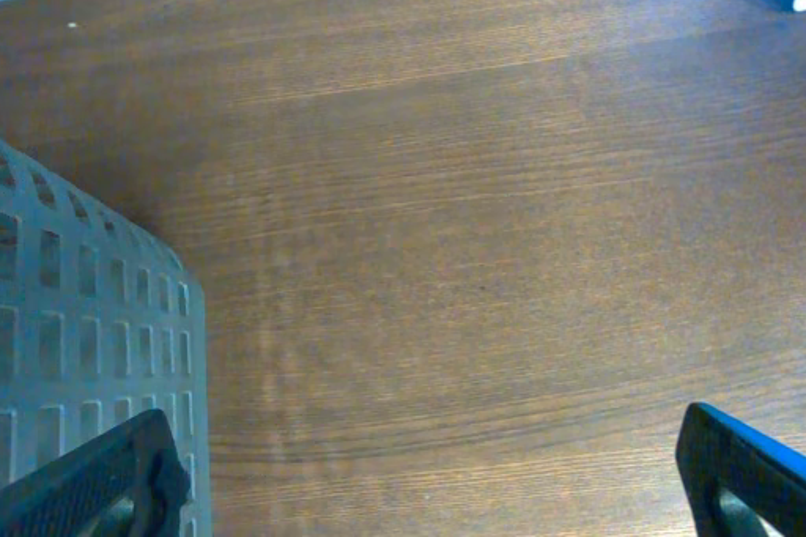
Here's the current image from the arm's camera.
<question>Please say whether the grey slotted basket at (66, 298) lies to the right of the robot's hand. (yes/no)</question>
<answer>No</answer>
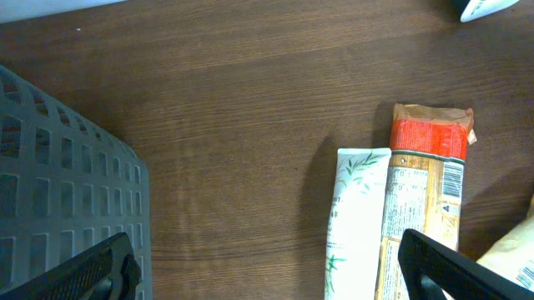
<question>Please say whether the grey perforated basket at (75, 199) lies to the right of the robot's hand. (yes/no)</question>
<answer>No</answer>
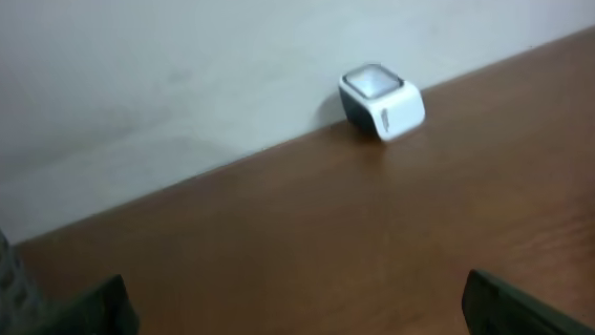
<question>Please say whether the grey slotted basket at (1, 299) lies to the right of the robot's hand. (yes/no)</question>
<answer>No</answer>
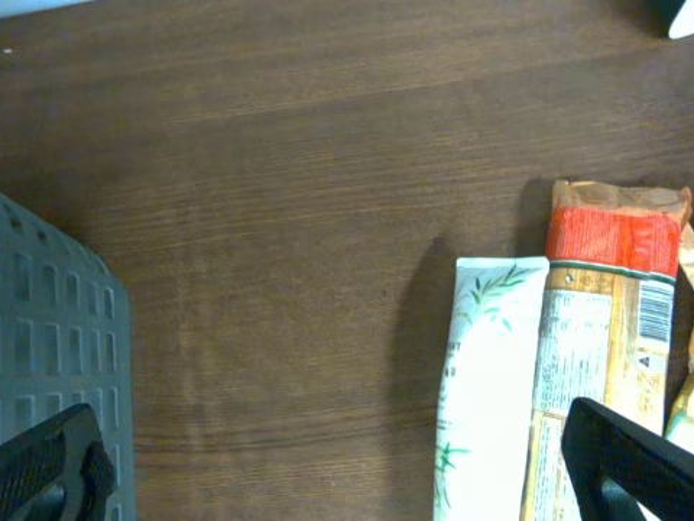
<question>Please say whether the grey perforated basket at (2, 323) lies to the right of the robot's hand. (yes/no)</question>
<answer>No</answer>
